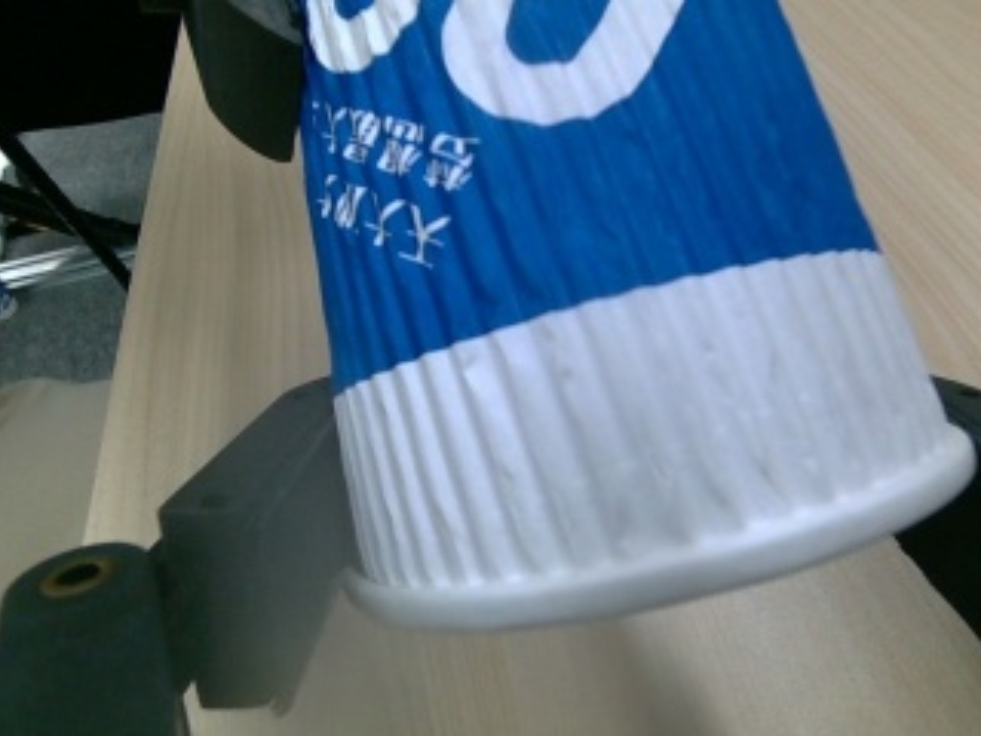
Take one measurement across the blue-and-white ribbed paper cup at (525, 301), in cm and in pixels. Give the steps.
Physical size: about 5.7 cm
Endpoints: (330, 322), (885, 265)
Size in the image = sqrt((885 - 330)^2 + (322 - 265)^2) = 558 px
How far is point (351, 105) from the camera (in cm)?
6.6
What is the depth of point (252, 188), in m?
0.282
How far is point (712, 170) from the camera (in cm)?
6.1
